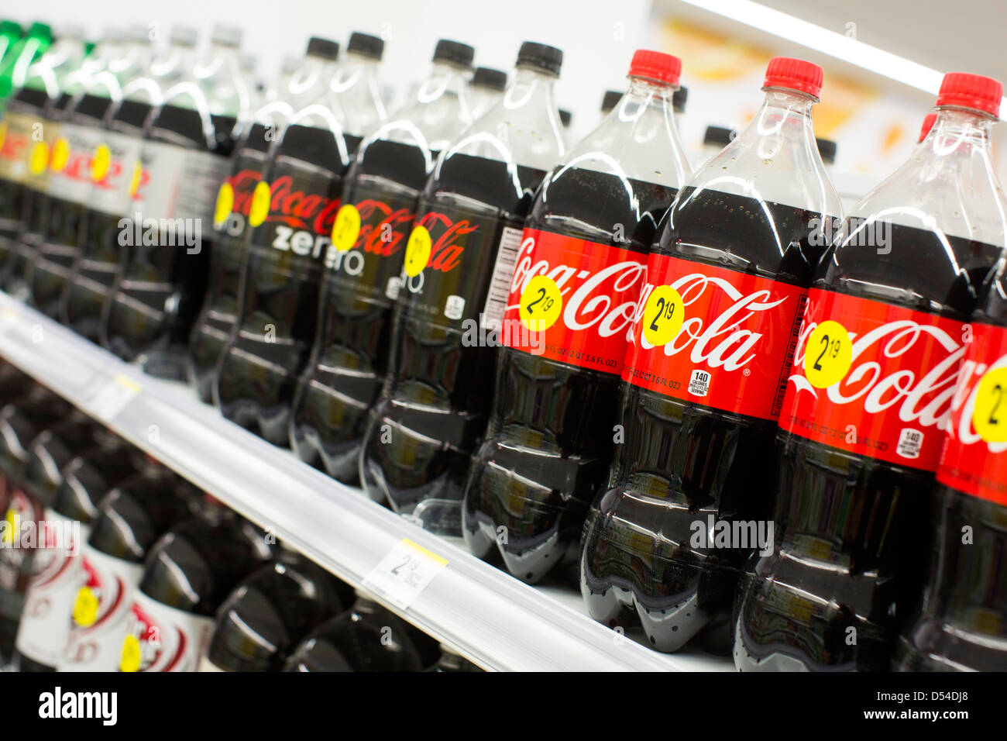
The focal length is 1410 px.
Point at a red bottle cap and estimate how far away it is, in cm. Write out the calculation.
Position in the image: (970, 92)
Opposite edges: (940, 87), (1002, 97)
Size in pixels = √((1002 - 940)² + (97 - 87)²) = 63 px
Physical size ≈ 3.1 cm
Distance from the camera = focal length · physical size / size in pixels = 1410 · 3.1 / 63 = 69.4 cm
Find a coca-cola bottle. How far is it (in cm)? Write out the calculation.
Position in the image: (709, 372)
Opposite edges: (648, 638), (794, 61)
Size in pixels = √((794 - 648)² + (638 - 61)²) = 595 px
Physical size ≈ 32.8 cm
Distance from the camera = focal length · physical size / size in pixels = 1410 · 32.8 / 595 = 77.7 cm
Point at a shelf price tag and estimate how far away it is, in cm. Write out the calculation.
Position in the image: (403, 573)
Opposite edges: (372, 592), (436, 553)
Size in pixels = √((436 - 372)² + (592 - 553)²) = 75 px
Physical size ≈ 4.3 cm
Distance from the camera = focal length · physical size / size in pixels = 1410 · 4.3 / 75 = 80.8 cm
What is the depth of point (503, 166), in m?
0.92
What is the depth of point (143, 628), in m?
1.07
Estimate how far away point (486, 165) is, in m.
0.92
